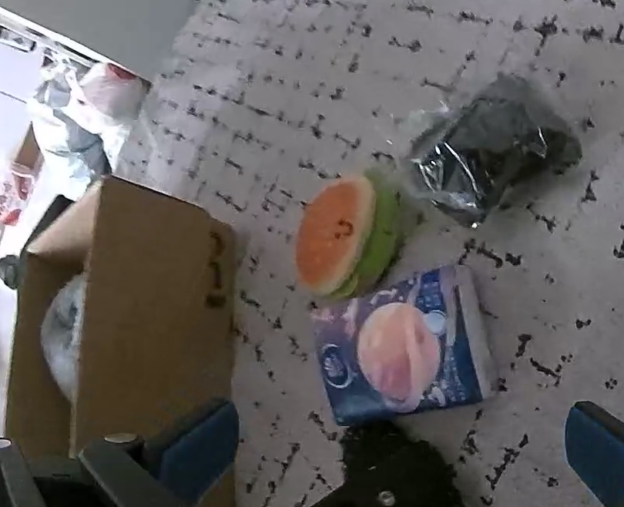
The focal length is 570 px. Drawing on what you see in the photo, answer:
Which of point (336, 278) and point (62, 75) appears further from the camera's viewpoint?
point (62, 75)

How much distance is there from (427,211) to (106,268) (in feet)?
0.537

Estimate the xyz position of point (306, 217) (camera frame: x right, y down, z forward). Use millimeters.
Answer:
(-3, -17, 272)

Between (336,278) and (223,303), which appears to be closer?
(336,278)

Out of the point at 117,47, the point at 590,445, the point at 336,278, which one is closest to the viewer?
the point at 590,445

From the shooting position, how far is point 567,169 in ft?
0.651

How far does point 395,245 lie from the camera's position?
0.258 metres

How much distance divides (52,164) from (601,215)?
1.707 metres

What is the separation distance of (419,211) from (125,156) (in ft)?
1.110

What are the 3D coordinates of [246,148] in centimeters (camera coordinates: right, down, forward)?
(-4.4, -6.9, 37.4)

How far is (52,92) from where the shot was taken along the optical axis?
143.4cm

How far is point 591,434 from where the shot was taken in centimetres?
9.9

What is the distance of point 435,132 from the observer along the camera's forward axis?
0.712ft

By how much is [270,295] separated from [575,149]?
189 mm

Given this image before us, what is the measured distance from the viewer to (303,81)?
34.8 centimetres

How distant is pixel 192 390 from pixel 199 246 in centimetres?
8.2

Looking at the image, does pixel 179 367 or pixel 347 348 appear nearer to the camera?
pixel 347 348

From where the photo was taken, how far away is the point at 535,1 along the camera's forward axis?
23.6 cm

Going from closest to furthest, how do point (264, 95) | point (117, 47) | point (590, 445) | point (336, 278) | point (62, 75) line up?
point (590, 445) → point (336, 278) → point (264, 95) → point (117, 47) → point (62, 75)

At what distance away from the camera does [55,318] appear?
37.4 centimetres

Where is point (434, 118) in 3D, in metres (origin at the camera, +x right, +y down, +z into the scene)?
(0.056, -0.064, 0.260)

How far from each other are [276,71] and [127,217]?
0.472 feet

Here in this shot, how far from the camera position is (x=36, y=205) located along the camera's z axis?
2.148 m
